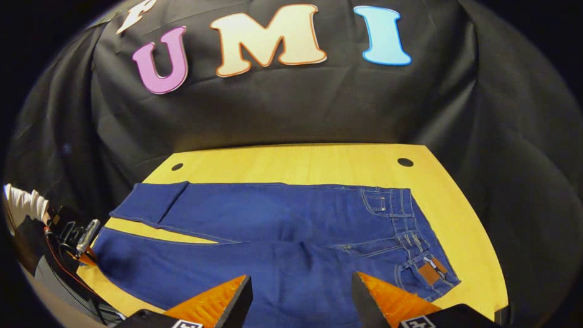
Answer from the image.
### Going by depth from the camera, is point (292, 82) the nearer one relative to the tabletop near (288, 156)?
yes

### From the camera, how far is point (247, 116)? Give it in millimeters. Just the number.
672

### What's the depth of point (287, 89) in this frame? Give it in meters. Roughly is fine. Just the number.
0.60

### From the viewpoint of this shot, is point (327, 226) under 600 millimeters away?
yes

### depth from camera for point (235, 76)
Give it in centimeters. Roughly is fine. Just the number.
58

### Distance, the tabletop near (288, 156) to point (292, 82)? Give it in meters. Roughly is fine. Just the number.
0.28

